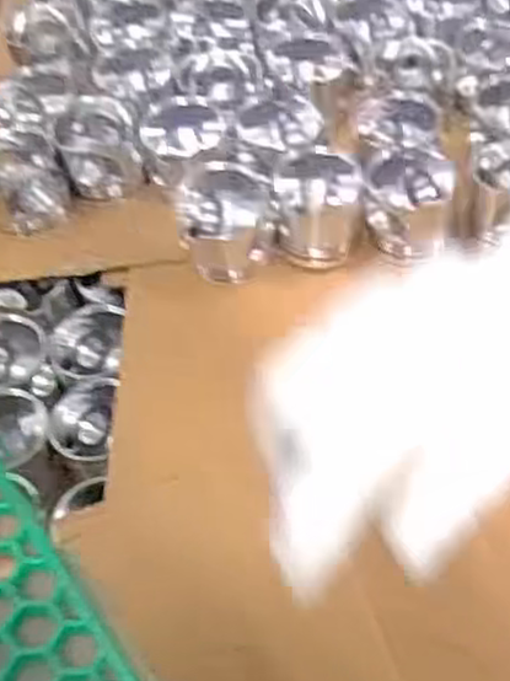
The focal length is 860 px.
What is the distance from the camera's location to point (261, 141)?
918mm

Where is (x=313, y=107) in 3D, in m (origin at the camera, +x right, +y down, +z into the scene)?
(0.064, -0.238, 0.945)

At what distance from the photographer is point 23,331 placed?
89.8 centimetres

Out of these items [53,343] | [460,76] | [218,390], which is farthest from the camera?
[460,76]

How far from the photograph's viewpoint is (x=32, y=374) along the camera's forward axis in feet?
2.885

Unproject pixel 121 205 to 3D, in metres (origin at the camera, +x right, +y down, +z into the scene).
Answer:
(-0.135, -0.135, 0.953)

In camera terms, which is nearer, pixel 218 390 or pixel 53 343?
pixel 218 390

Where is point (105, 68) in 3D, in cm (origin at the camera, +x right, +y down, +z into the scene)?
(-15.3, -28.1, 99.6)

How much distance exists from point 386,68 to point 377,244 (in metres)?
0.243

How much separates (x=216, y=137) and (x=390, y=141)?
0.576 ft

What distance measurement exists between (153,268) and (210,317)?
9.5 cm

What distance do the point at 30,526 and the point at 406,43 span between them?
35.16 inches

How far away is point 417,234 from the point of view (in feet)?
2.760

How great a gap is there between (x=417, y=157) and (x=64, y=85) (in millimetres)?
390

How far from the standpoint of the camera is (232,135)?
3.046 ft

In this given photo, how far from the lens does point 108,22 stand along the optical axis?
41.46 inches

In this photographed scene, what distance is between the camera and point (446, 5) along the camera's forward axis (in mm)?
1056

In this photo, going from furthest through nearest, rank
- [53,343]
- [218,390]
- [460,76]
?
1. [460,76]
2. [53,343]
3. [218,390]

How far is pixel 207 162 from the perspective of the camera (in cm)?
86.6

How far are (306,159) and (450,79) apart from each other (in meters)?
0.241

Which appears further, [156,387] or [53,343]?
[53,343]

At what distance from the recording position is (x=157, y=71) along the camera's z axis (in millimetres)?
985
